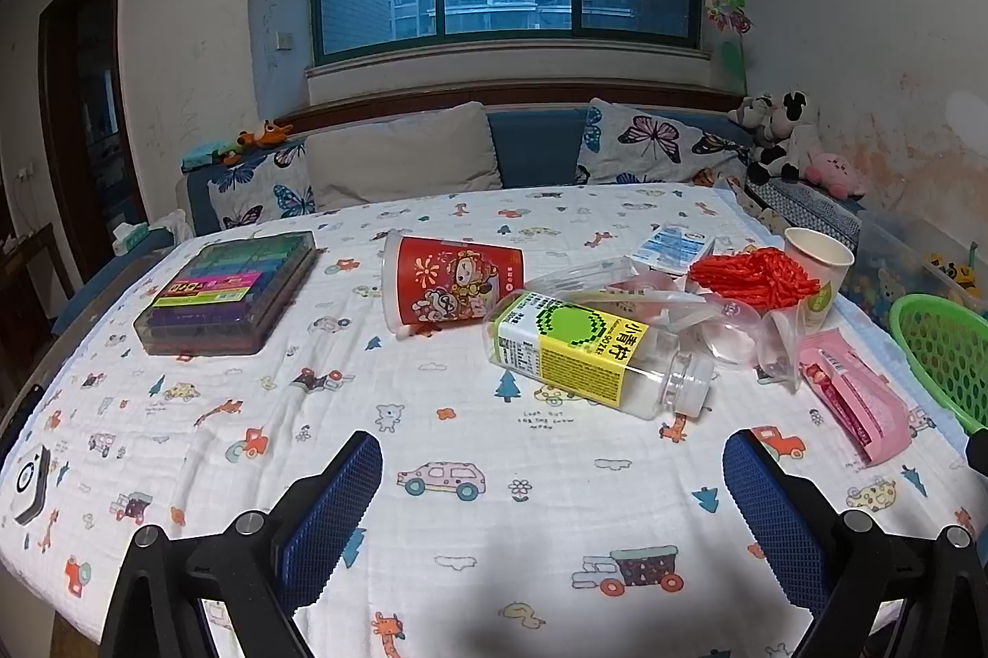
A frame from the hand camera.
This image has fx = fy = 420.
So that the arms' paths don't cross, which object should the right-hand arm in the image handle, the bottle at (627,364) or the red cartoon-printed cup at (433,280)?
the bottle

Would pushing the bottle at (627,364) away from the red cartoon-printed cup at (433,280) send it rightward in this image?
yes

